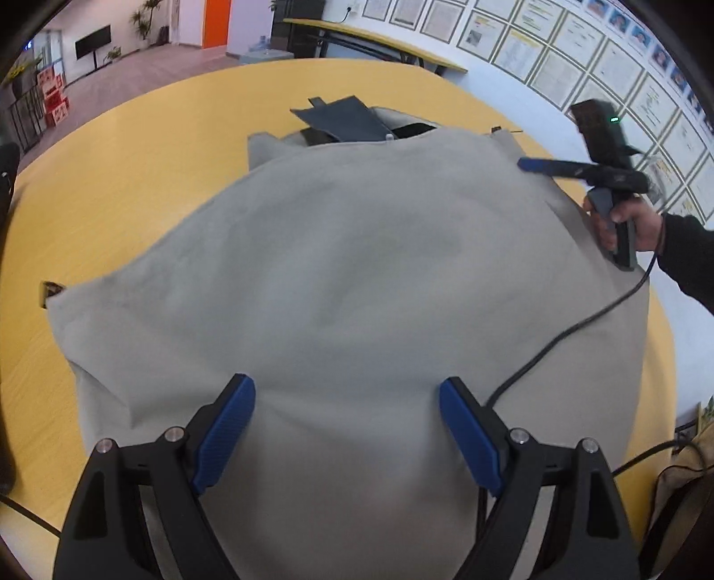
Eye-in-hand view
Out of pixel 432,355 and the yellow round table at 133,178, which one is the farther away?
The yellow round table at 133,178
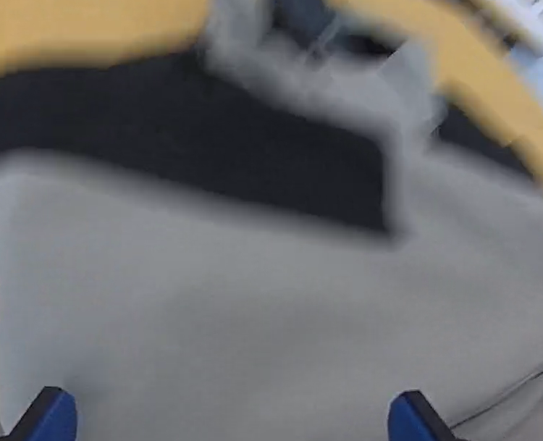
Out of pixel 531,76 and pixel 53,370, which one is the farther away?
Pixel 531,76
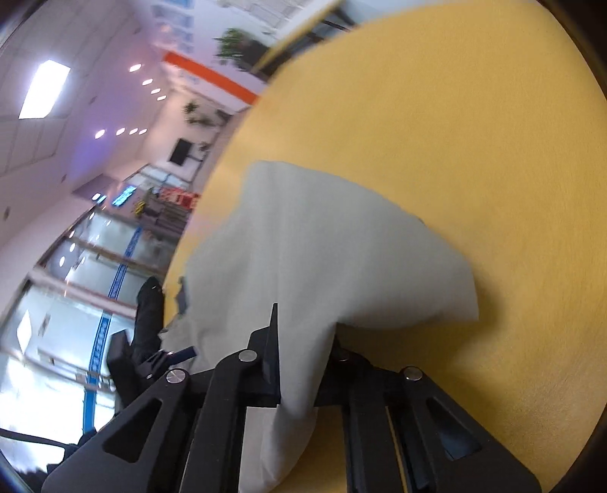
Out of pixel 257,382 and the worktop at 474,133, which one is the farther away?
The worktop at 474,133
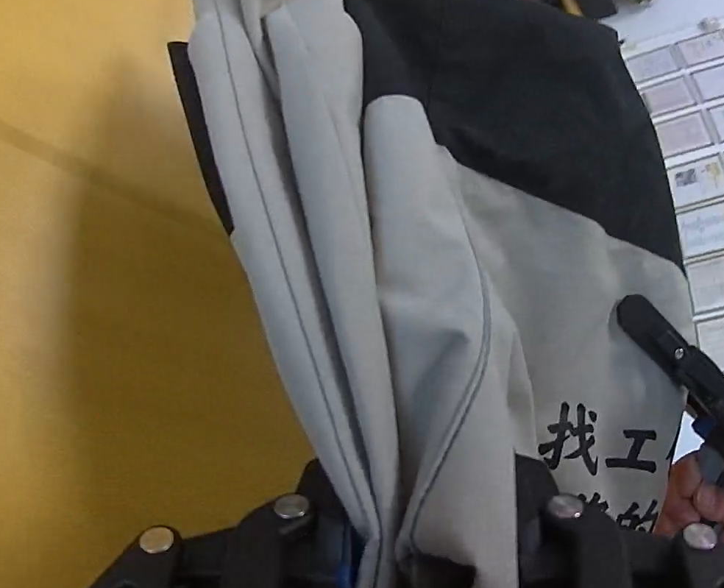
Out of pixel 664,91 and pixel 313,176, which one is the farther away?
Pixel 664,91
